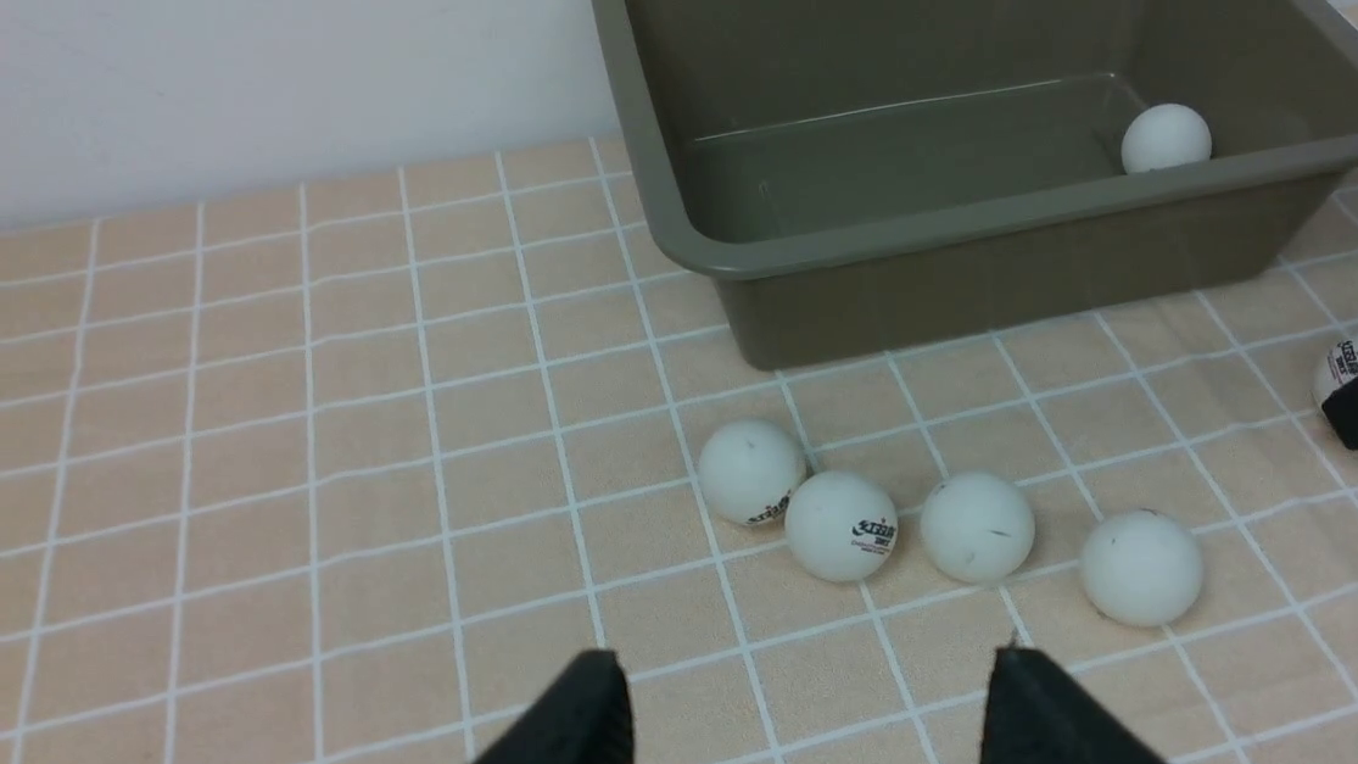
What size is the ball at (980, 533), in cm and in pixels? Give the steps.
True size: about 3.9 cm
Edges: (952, 476), (1003, 578)
Size in the image = sqrt((1003 - 952)^2 + (578 - 476)^2) = 114 px
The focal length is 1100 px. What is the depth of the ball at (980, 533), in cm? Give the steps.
Distance from the camera = focal length * true size / size in the image = 1100 * 3.9 / 114 = 37.6 cm
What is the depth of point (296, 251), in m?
0.517
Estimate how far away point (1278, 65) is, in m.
0.485
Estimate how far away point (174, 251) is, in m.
0.518
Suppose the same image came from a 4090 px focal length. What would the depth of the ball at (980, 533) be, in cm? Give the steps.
Distance from the camera = focal length * true size / size in the image = 4090 * 3.9 / 114 = 139.9 cm
